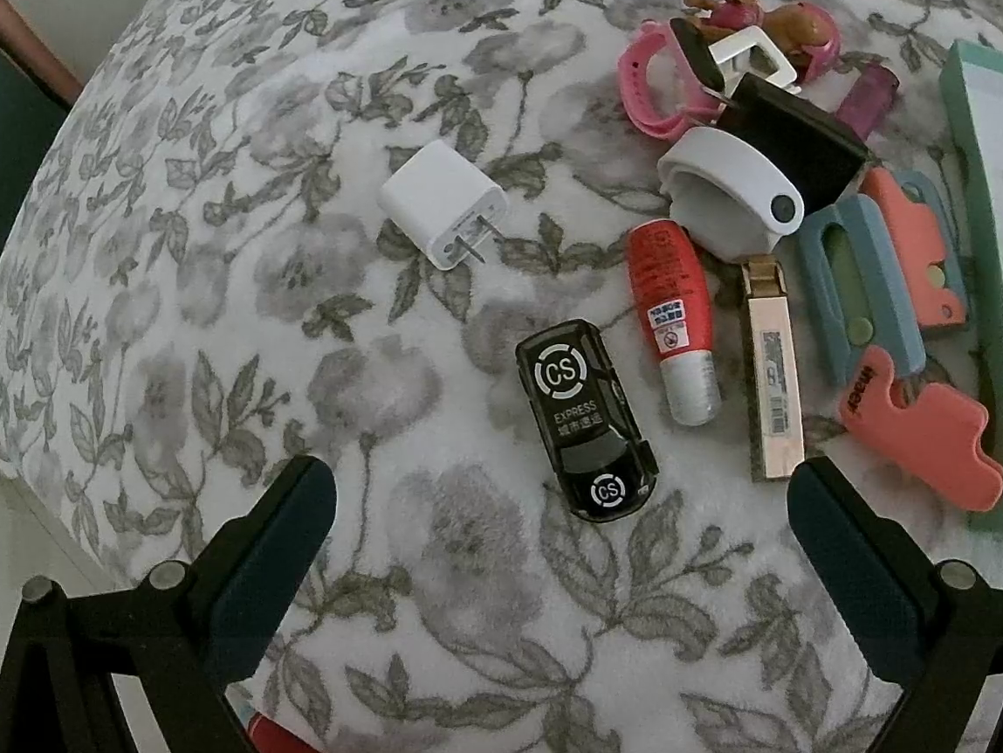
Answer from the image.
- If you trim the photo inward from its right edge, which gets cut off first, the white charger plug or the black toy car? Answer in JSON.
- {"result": "the black toy car"}
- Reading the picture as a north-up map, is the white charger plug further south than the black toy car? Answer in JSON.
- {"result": "no"}
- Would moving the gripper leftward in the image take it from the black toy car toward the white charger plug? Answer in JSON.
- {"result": "yes"}
